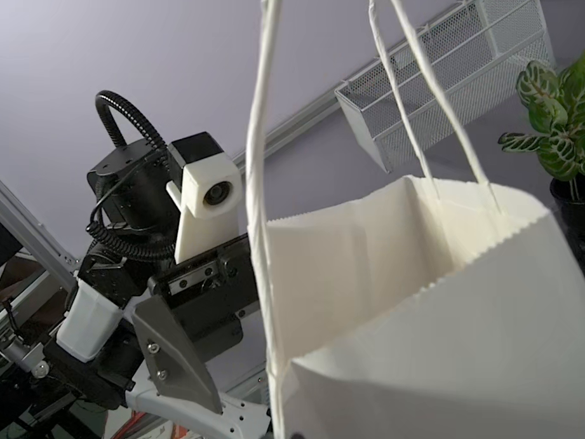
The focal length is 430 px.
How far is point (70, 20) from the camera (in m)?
0.646
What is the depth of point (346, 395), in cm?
10.4
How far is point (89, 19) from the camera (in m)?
0.649
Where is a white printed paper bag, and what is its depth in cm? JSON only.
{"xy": [453, 385], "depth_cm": 10.5}
